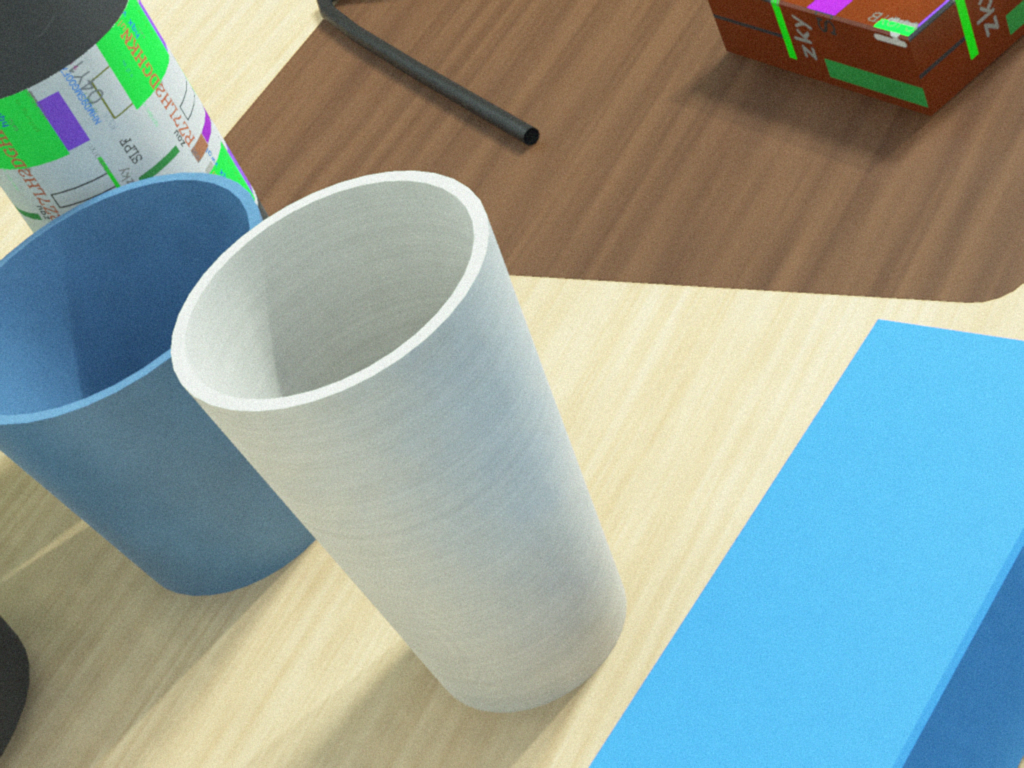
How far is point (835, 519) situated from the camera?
1.201 feet

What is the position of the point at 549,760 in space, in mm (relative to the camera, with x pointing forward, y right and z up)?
(406, 8, -82)

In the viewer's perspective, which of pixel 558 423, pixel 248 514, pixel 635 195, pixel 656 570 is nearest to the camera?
pixel 558 423

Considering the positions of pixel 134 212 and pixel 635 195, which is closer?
pixel 134 212

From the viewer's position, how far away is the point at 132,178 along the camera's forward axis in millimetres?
501

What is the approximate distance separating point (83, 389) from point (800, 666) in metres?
0.241

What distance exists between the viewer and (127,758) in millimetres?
457

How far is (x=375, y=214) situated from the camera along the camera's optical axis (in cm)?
39.5

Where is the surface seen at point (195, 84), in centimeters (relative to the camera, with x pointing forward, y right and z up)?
(70.6, -12.0, 11.4)

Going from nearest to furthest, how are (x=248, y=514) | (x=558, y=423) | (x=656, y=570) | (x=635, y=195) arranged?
(x=558, y=423) → (x=656, y=570) → (x=248, y=514) → (x=635, y=195)

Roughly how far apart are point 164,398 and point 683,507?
0.126 metres

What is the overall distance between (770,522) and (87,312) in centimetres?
21.8

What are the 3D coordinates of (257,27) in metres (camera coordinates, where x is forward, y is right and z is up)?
(0.721, -0.099, 0.138)

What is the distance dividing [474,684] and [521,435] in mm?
70

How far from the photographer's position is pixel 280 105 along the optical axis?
66.7 centimetres

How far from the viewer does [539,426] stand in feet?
1.246

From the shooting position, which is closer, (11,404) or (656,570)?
(656,570)

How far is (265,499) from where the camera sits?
0.469 metres

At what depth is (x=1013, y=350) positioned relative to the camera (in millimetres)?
381

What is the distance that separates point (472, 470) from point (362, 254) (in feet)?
0.204

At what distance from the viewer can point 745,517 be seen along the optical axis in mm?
436

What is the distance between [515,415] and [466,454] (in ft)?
0.046
